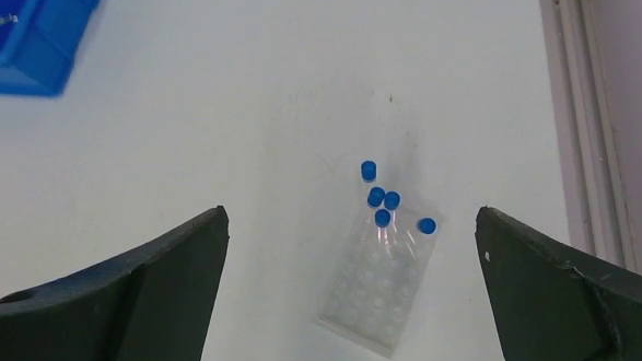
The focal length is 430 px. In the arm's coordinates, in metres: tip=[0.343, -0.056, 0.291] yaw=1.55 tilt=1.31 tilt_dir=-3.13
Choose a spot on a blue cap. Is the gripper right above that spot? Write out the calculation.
Blue cap: at (383, 218)
Spot straight below the gripper: (382, 305)
Gap right in the picture ≈ 0.006 m
Gap up in the picture ≈ 0.055 m
Picture right, in the arm's axes = (cos(yaw), sin(yaw)) = (cos(1.55), sin(1.55)) = (0.021, 1.000)
Picture up, in the arm's axes = (-sin(yaw), cos(yaw)) = (-1.000, 0.021)
Move = gap right × picture right + gap up × picture up = 0.006 × (0.021, 1.000) + 0.055 × (-1.000, 0.021) = (-0.055, 0.007) m
New position = tip + move = (0.343, -0.056) + (-0.055, 0.007) = (0.288, -0.049) m
Length of the move = √((-0.055)² + 0.007²) = 0.055 m
Lined up (within 0.02 m)? 0.055 ≥ 0.02, so no
